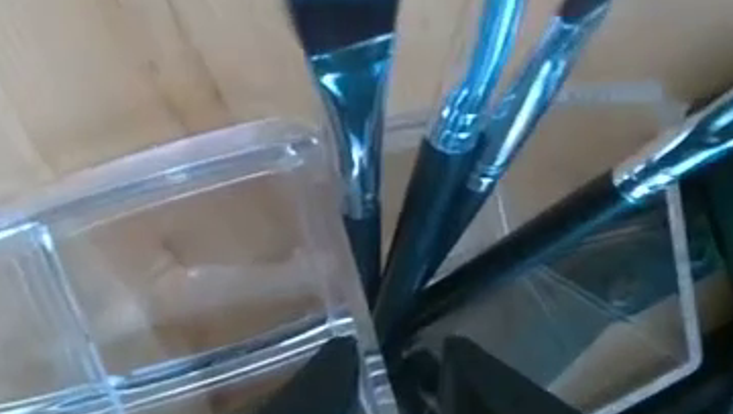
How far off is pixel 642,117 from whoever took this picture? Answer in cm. roughly 21.0 cm
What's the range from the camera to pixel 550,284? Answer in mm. roughly 202 mm
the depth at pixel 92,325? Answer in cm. roughly 19.2 cm
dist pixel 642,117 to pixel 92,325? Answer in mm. roughly 179 mm
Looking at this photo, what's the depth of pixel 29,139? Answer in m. roughly 0.180 m
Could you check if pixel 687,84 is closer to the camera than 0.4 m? yes
